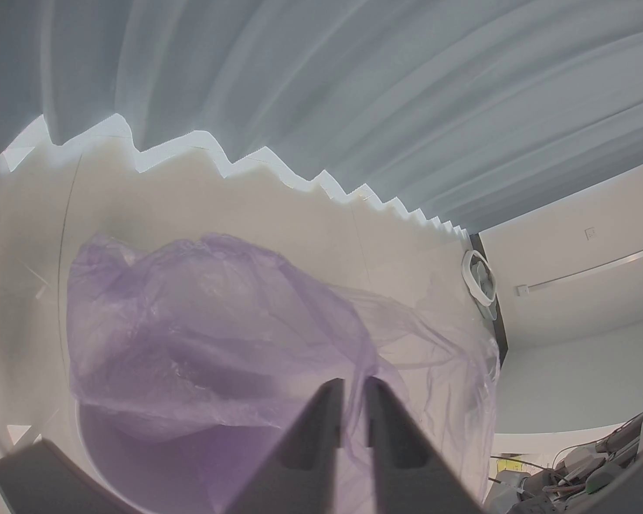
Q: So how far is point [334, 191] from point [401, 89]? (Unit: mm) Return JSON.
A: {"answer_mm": 425}
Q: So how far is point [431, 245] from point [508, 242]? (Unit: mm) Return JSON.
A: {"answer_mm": 815}
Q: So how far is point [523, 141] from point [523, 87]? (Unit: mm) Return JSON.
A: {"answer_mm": 295}
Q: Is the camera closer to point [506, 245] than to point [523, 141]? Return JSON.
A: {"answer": false}
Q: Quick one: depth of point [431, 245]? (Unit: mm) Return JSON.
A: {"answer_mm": 1180}
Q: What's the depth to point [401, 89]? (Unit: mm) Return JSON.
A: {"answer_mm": 373}
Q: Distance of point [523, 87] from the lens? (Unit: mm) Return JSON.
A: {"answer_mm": 332}
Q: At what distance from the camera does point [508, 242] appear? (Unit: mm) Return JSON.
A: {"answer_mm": 1367}
